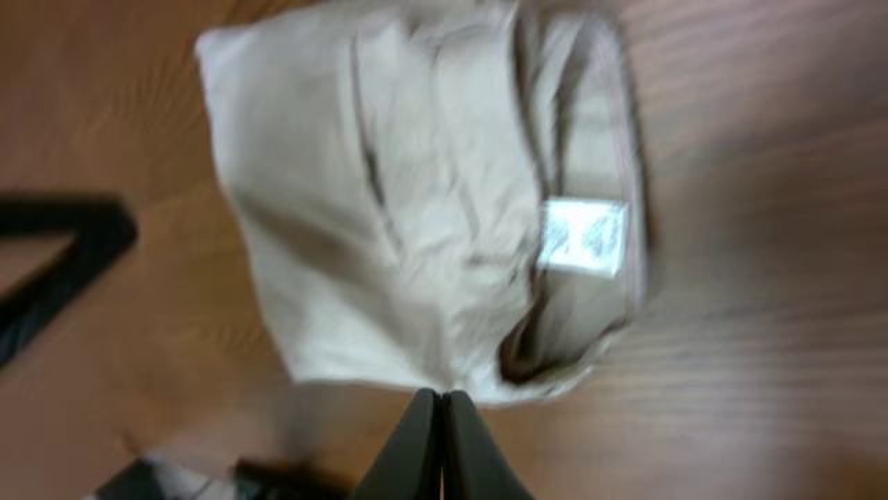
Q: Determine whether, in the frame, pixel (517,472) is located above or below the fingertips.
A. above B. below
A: B
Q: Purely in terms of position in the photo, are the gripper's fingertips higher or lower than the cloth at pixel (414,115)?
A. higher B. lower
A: B
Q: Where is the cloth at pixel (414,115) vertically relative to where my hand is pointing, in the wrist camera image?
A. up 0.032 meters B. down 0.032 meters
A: A
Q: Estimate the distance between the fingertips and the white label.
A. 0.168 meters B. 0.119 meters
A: A
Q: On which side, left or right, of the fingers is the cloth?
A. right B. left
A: B
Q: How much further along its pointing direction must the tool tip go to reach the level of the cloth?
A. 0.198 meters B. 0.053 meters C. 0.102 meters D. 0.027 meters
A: A
